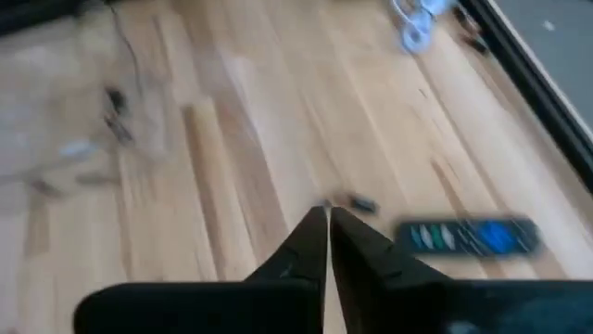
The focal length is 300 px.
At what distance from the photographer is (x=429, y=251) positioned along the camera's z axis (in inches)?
11.71

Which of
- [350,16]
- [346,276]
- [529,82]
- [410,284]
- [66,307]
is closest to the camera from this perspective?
[410,284]

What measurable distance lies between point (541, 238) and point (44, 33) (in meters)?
0.714

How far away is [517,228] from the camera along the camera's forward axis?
0.298 metres

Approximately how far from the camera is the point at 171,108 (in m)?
0.396

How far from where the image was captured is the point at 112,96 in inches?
16.11

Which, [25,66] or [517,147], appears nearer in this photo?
[517,147]

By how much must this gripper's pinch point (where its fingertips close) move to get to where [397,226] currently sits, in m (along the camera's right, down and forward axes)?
(0.087, 0.042, 0.199)

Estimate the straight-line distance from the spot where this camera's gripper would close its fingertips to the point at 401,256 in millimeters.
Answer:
42

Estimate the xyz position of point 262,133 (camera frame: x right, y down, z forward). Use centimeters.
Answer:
(-4.8, -4.3, 37.5)

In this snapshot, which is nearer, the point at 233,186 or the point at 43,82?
the point at 233,186

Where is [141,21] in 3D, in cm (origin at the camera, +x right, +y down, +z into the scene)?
(-24.1, -21.9, 44.9)

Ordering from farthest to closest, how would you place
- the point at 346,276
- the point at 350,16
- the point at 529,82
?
1. the point at 350,16
2. the point at 529,82
3. the point at 346,276

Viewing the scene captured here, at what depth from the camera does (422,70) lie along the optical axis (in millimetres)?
387

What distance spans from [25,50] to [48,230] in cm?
28.9

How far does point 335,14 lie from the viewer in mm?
426

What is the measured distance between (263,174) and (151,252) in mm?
153

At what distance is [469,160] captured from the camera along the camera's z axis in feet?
1.131

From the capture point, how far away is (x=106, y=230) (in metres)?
0.349

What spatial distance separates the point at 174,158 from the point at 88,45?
0.241 meters

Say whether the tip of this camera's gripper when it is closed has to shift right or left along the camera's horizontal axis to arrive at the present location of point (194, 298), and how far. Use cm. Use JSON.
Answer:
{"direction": "left", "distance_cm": 2.3}

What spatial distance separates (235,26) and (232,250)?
0.312m

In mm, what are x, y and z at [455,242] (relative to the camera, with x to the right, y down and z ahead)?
(153, 74, 297)

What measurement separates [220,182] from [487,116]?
0.331 meters

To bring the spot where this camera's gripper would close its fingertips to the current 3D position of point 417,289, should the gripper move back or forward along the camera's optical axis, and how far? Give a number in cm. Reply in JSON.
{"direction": "back", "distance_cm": 6.3}

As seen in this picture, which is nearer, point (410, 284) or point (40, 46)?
point (410, 284)

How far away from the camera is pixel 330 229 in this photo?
0.095 meters
